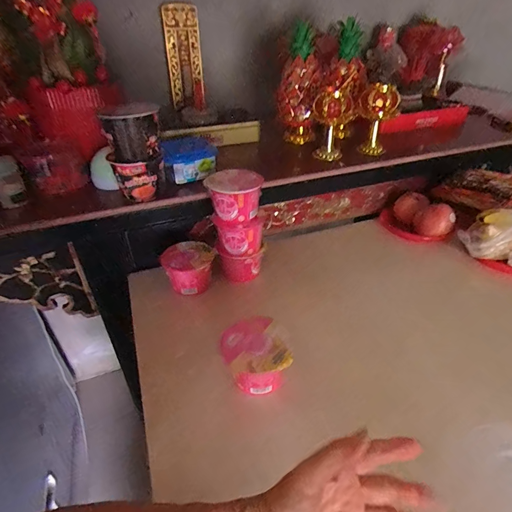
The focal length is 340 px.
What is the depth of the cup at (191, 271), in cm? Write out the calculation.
Endpoints: (159, 257), (215, 257)
True size: about 10.8 cm
Size in the image = 215 - 159 = 56 px
Distance from the camera = focal length * true size / size in the image = 340 * 10.8 / 56 = 65.6 cm
